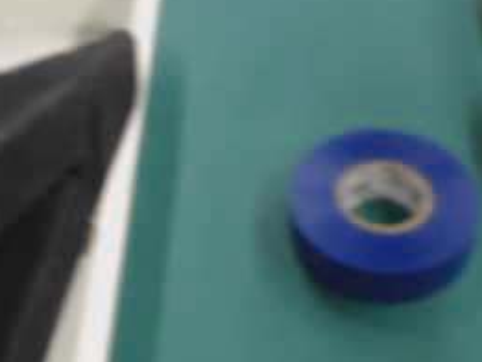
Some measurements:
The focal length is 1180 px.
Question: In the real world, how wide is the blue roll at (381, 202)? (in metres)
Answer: Close to 0.072 metres.

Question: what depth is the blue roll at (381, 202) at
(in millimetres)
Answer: 478 millimetres from the camera.

